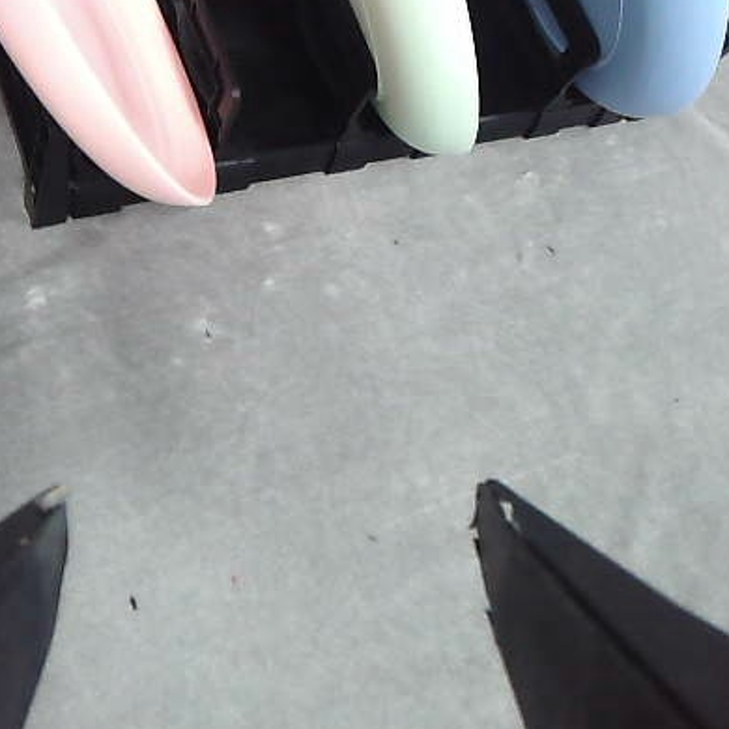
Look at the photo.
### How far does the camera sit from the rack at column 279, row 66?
0.459 m

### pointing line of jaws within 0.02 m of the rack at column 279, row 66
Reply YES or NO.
NO

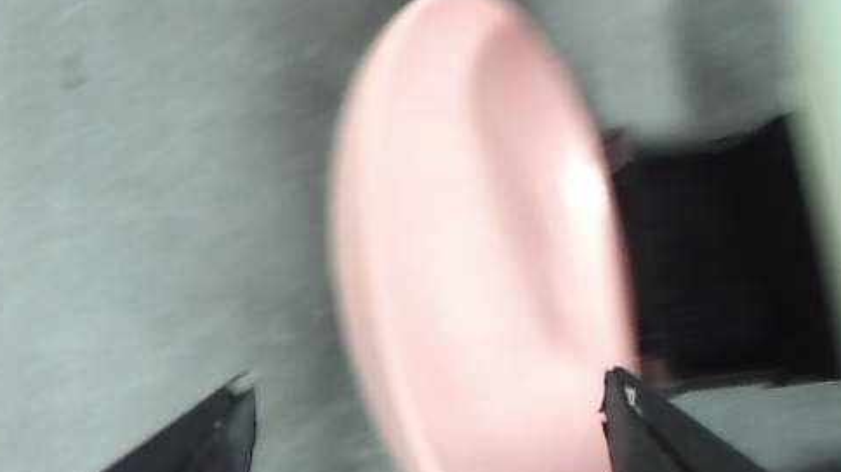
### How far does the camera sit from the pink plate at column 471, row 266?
0.299 m

